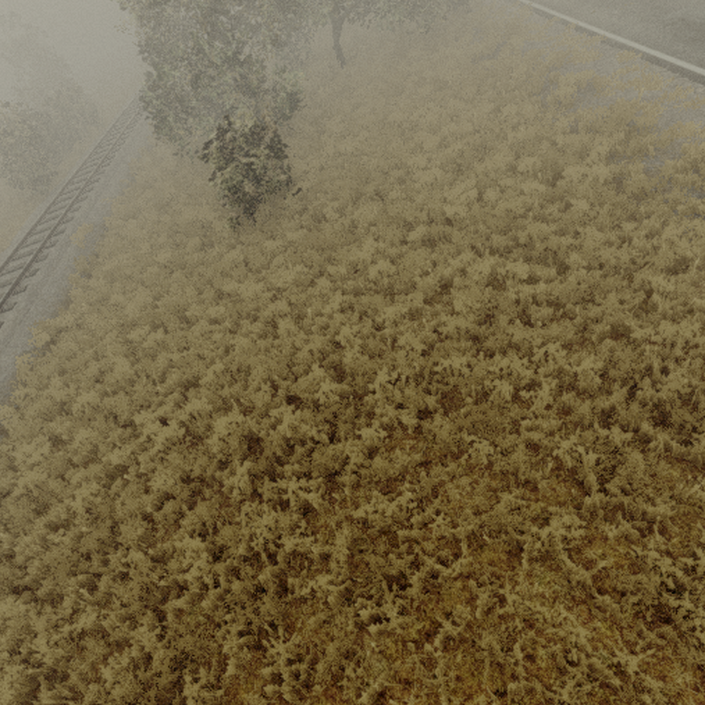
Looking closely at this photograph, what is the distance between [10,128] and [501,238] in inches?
986

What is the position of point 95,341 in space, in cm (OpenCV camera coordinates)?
(-710, -28, 1196)

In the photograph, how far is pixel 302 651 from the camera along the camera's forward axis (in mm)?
5666

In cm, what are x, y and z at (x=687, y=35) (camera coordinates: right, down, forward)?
(1003, -947, 1455)

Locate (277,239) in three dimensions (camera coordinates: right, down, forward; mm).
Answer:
(-2184, -3190, 12902)

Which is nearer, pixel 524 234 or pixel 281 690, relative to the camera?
pixel 281 690

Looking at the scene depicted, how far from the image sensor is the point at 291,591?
6.22 m

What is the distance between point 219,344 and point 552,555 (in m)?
8.07

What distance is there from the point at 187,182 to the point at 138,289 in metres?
7.50

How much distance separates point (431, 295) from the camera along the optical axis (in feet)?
32.6

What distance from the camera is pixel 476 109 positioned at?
15.9m

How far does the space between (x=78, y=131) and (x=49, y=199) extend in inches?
558

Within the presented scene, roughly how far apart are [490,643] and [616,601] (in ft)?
5.45

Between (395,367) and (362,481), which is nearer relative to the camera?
(362,481)

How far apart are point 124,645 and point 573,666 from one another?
20.2 feet

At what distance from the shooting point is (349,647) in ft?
17.8

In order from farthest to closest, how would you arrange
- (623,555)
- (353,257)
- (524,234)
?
(353,257) → (524,234) → (623,555)

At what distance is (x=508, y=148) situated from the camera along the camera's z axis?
41.2 feet

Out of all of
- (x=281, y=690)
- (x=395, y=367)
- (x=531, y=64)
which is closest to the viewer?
(x=281, y=690)

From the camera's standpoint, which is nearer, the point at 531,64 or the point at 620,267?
the point at 620,267

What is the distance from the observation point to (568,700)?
4547 mm

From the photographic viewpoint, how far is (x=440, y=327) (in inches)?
332

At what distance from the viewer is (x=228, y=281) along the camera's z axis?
1235 centimetres
